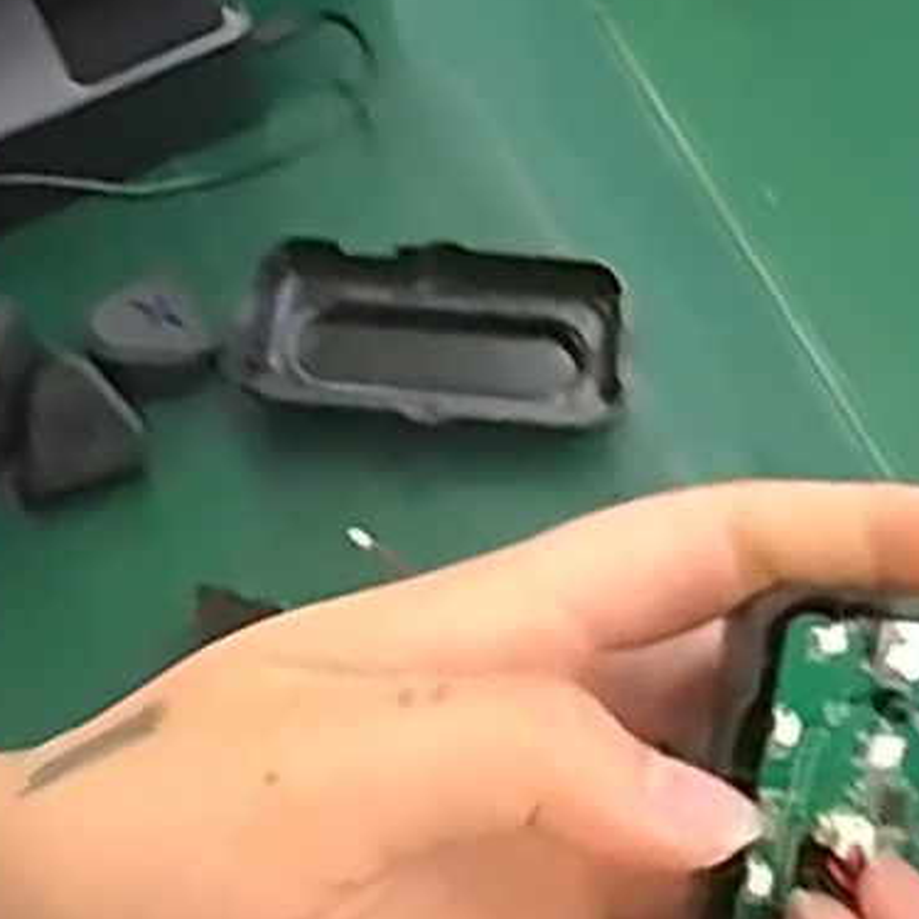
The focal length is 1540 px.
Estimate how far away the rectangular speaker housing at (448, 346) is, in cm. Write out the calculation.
Opposite edges: (235, 326), (622, 341)
True size ≈ 11.3 cm
Apparent size = √((622 − 235)² + (341 − 326)²) = 387 px
Depth = focal length × true size ÷ apparent size = 1540 × 11.3 ÷ 387 = 45.0 cm
